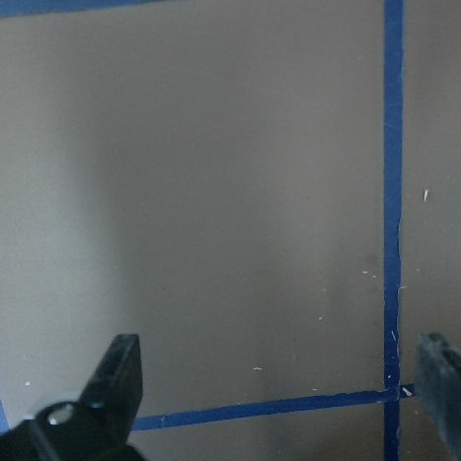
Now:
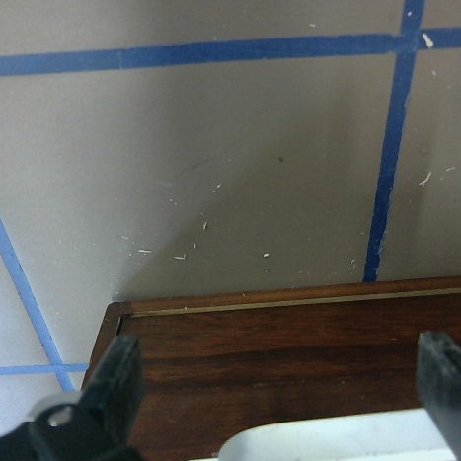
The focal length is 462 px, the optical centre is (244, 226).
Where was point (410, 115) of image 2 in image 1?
[403, 441]
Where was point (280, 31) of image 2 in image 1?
[290, 394]
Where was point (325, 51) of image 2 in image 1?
[327, 405]
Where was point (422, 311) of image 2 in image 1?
out of view
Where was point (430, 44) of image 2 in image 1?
[410, 394]
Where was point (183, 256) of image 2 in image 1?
out of view
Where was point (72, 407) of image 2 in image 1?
on the gripper
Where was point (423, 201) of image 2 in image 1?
out of view
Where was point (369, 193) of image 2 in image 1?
out of view
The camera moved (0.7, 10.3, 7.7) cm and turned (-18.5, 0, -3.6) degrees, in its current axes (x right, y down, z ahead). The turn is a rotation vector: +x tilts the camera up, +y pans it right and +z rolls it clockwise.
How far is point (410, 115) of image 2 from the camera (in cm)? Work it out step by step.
Same point in image 1: (403, 441)
Lens distortion: small
With the camera's turn undone = (403, 441) rotated by (18.5, 0, 3.6) degrees = (381, 287)
Disparity in y = 287 - 115 = 172 px
Pixels from centre = 287 - 226 = 61 px
Depth = (focal length × move down - pixels from centre × move ahead) / disparity = (462 × 10.3 - 61 × 7.7) / 172 = (4758.6 - 469.7) / 172 = 4288.9 / 172 = 24.9 cm
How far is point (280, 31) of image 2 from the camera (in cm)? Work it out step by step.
Same point in image 1: (290, 394)
Lens distortion: small
With the camera's turn undone = (290, 394) rotated by (18.5, 0, 3.6) degrees = (282, 240)
Disparity in y = 240 - 31 = 209 px
Pixels from centre = 240 - 226 = 14 px
Depth = (focal length × move down - pixels from centre × move ahead) / disparity = (462 × 10.3 - 14 × 7.7) / 209 = (4758.6 - 107.8) / 209 = 4650.8 / 209 = 22.3 cm
